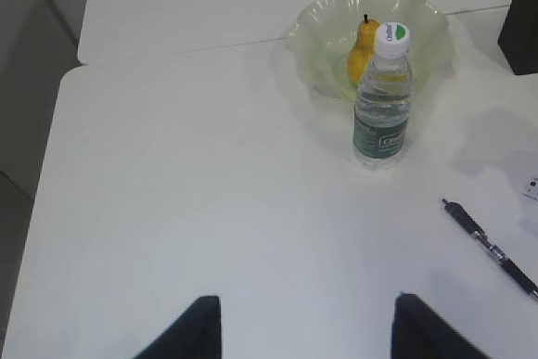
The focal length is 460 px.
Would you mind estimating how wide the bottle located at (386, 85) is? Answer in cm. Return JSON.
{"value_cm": 5.6}
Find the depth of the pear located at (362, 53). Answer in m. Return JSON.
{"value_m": 0.582}
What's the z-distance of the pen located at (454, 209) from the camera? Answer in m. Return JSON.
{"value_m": 0.510}
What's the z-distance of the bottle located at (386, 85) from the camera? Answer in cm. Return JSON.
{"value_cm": 44.9}
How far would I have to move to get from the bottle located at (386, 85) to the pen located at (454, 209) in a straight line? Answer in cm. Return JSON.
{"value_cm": 16.2}
